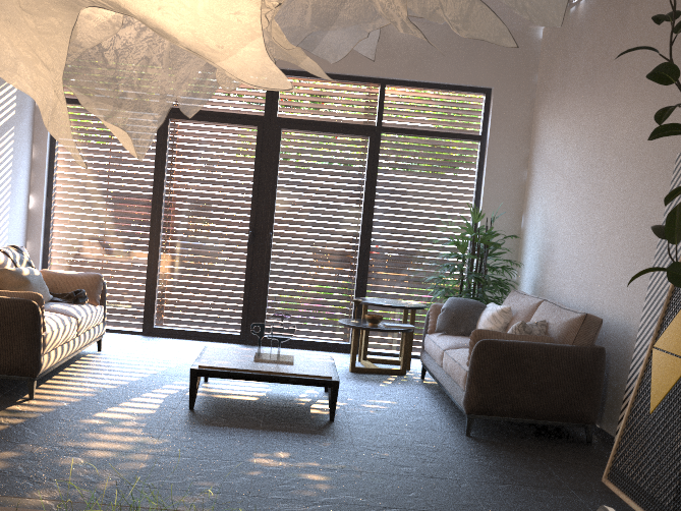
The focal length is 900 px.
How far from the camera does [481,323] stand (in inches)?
307

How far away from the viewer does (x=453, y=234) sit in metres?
9.70

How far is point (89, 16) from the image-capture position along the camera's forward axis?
1189 mm

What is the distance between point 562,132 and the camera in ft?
27.6

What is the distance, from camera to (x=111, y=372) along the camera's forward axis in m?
7.31

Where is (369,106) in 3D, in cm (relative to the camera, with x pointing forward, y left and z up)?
(959, -30, 157)

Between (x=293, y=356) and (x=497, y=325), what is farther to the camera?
(x=497, y=325)

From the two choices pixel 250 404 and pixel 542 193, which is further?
pixel 542 193

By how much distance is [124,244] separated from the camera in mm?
9515

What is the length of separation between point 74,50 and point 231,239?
842 cm

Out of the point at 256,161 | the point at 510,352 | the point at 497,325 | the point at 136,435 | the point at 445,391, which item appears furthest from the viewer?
the point at 256,161

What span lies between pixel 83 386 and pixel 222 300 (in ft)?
10.0

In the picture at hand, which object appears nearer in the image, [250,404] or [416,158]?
[250,404]

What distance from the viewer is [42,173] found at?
927 cm

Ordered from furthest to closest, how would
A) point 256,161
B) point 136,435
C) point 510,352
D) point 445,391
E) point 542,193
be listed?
point 256,161
point 542,193
point 445,391
point 510,352
point 136,435

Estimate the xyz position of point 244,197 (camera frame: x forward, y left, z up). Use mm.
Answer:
(9560, 1016, 609)

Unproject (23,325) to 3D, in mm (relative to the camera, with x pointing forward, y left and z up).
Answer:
(5996, 2139, -470)

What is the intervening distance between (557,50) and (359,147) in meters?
2.19

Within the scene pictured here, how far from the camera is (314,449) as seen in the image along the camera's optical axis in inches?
215

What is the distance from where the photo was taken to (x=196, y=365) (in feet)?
20.7

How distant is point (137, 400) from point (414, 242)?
4.18 meters

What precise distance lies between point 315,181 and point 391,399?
310 cm

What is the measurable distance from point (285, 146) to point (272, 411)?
3.89 m
